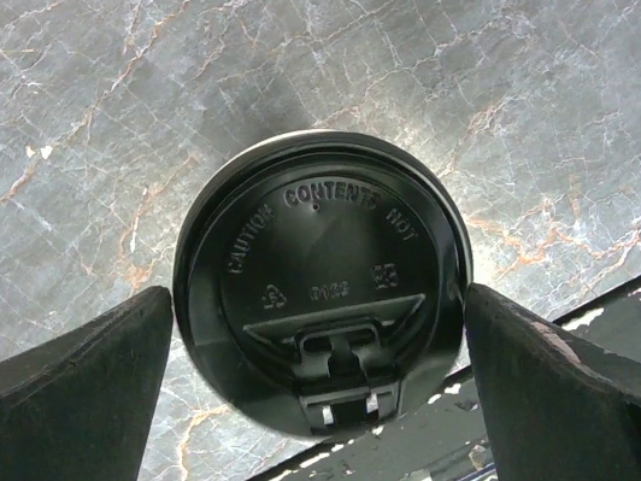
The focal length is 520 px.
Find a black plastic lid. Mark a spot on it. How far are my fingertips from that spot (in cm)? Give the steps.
Where the fingertips would meet: at (316, 299), depth ≈ 14.9 cm
Black plastic lid: at (323, 271), depth ≈ 14.2 cm
Ahead = object depth - fingertip depth = 14.2 - 14.9 = -0.7 cm
Right of the fingertips ≈ 0.2 cm
Down from the fingertips ≈ -0.8 cm
Straight-line distance = √(ahead² + right² + down²) = √((-0.7)² + 0.2² + (-0.8)²) = 1.1 cm
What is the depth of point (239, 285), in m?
0.14
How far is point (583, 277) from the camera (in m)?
0.29
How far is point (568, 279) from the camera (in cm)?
28.6
